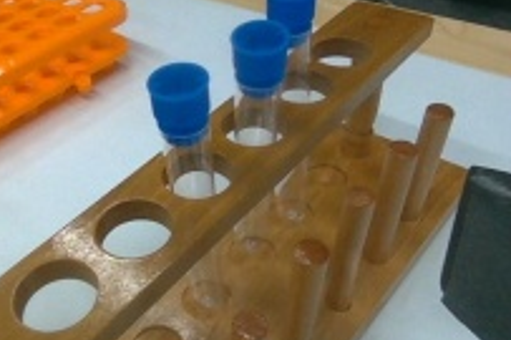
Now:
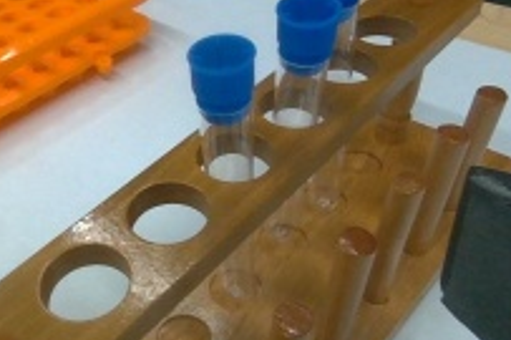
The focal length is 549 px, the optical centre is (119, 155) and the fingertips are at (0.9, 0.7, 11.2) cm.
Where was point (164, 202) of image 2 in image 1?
[133, 218]
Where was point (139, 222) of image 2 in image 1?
[109, 238]
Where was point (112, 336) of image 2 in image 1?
out of view
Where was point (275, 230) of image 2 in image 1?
[245, 242]
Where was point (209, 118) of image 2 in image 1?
[170, 141]
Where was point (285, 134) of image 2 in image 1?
[245, 152]
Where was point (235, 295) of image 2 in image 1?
[207, 306]
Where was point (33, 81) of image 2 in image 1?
[15, 101]
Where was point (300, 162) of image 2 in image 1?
[259, 178]
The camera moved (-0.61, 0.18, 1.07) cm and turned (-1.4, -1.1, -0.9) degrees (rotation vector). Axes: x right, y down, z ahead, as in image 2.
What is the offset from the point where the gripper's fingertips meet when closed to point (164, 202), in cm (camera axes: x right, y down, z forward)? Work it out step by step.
In image 1: (133, 218)
Lens distortion: small
With the camera's turn undone = (133, 218) rotated by (1.4, 1.1, 0.9) degrees = (143, 205)
Disparity in x = 143 - 164 = -21 px
Pixels from centre = 143 - 119 = 24 px
Depth = (focal length × move right - pixels from centre × move ahead) / disparity = (549 × (-0.61) - 24 × 1.07) / (-21) = (-334.89 - 25.68) / (-21) = -360.57 / (-21) = 17.2 cm
Right of the camera = (x - centre x) × depth / focal length = (164 - 119) × 17.2 / 549 = 1.4 cm
Down from the camera = (y - centre y) × depth / focal length = (202 - 155) × 17.2 / 549 = 1.5 cm
Offset = (right, down, depth) - fingertips = (1.4, 1.5, 17.2) - (0.9, 0.7, 11.2) = (0.5, 0.8, 6.0) cm
Would closing now pinch that exact spot? no
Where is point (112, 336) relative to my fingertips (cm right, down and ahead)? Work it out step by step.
In image 1: out of view, so can't triangulate
Depth by eye ≈ 12.4 cm
Right of the camera = (x - centre x) × depth / focal length = (112 - 119) × 12.4 / 549 = -0.2 cm
Down from the camera = (y - centre y) × depth / focal length = (336 - 155) × 12.4 / 549 = 4.1 cm
Offset = (right, down, depth) - fingertips = (-0.2, 4.1, 12.4) - (0.9, 0.7, 11.2) = (-1.1, 3.4, 1.2) cm
Would closing now pinch that exact spot? no
